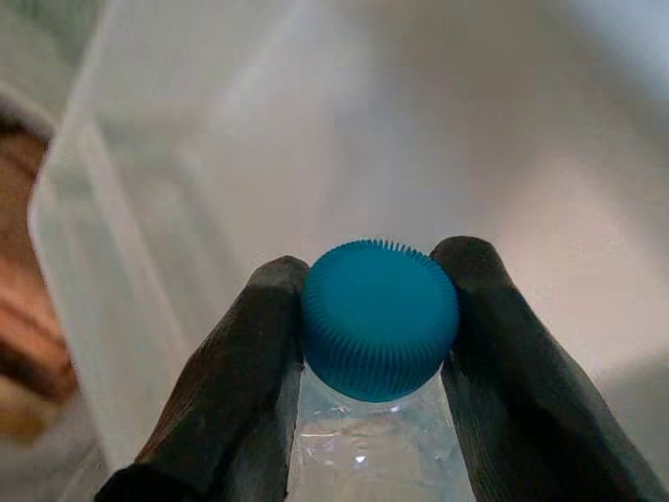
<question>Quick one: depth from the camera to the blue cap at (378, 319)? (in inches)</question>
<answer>2.9in.</answer>
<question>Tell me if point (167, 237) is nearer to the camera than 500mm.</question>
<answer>Yes.</answer>
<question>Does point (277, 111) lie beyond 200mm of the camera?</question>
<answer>Yes.</answer>
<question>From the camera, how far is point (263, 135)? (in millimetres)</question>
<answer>Depth: 260mm.</answer>
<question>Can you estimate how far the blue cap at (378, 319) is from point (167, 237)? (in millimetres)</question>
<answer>Just about 223mm.</answer>
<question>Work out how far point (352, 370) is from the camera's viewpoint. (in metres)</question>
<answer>Depth: 0.073m.</answer>
